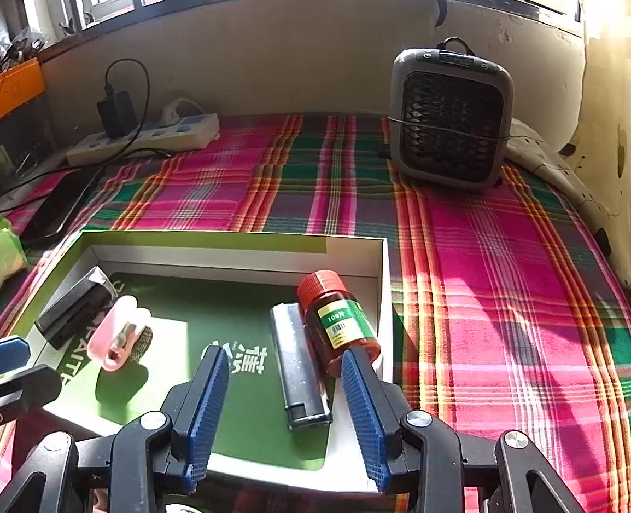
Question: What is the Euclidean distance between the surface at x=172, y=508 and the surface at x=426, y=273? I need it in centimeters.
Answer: 21.2

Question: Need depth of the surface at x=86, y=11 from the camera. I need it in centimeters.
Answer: 41.5

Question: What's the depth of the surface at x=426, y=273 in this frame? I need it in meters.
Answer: 0.235

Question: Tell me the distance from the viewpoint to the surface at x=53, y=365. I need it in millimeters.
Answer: 175

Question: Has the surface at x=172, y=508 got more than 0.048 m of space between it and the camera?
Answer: yes

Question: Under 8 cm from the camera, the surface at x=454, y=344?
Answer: no

